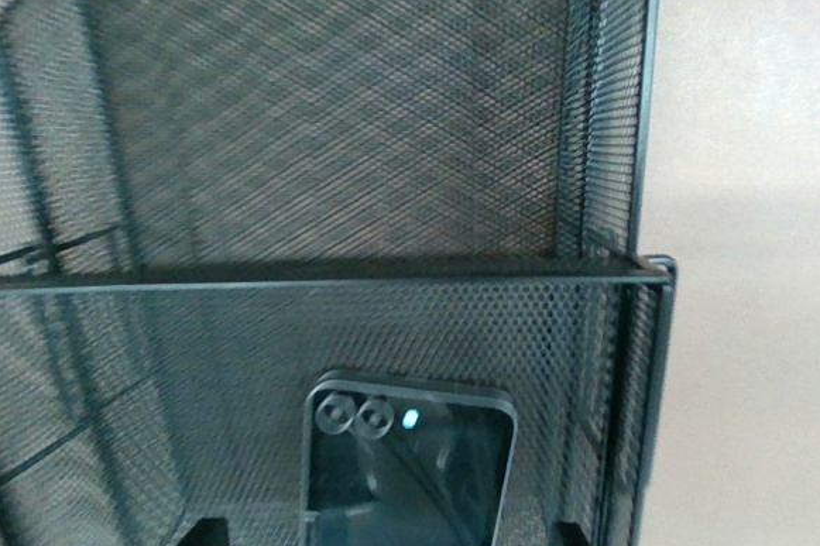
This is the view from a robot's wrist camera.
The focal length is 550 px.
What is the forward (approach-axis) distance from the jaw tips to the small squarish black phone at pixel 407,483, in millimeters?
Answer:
30 millimeters
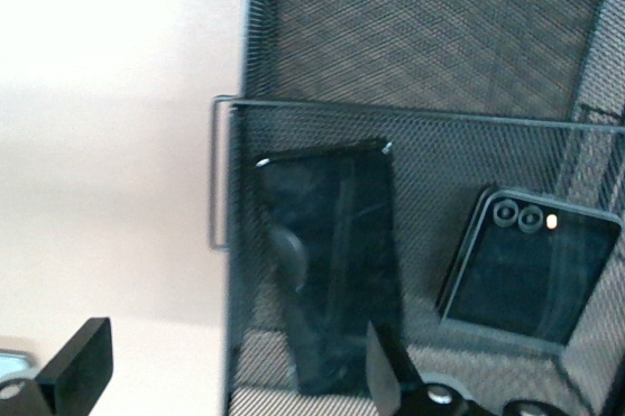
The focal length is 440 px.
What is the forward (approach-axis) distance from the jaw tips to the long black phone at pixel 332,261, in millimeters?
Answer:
81 millimeters
